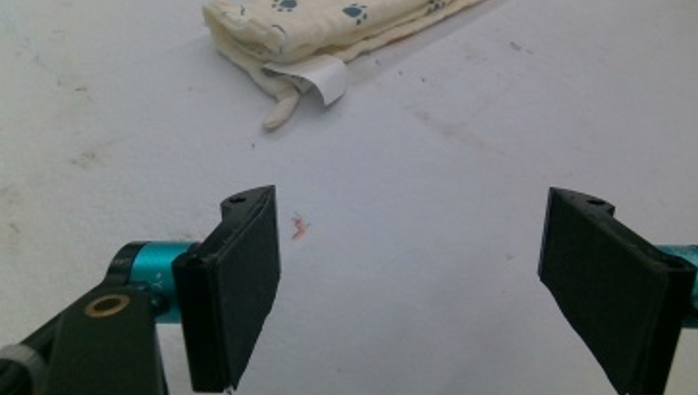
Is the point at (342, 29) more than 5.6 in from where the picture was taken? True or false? true
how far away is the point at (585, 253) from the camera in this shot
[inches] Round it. 3
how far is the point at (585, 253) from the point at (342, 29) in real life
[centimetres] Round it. 18
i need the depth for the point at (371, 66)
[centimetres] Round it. 25
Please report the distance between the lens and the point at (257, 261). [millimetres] 87
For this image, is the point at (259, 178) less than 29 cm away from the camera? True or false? true
